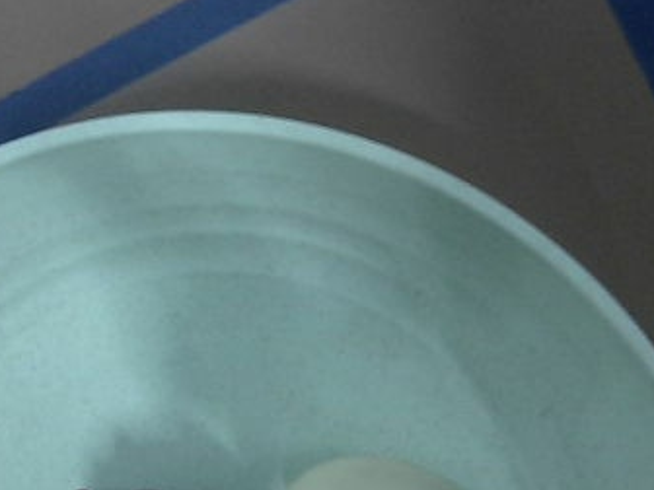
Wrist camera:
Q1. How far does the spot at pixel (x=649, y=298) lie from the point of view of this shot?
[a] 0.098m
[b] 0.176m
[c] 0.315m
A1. [b] 0.176m

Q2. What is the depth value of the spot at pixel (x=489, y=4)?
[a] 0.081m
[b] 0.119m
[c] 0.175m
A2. [c] 0.175m

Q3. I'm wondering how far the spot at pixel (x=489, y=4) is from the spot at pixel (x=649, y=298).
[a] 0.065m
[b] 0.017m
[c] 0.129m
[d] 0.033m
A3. [a] 0.065m

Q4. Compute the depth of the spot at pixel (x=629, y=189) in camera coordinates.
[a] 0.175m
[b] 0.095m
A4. [a] 0.175m

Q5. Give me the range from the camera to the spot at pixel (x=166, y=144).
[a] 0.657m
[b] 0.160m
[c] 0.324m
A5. [b] 0.160m

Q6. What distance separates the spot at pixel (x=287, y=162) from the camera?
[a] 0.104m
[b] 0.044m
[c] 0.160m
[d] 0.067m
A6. [c] 0.160m

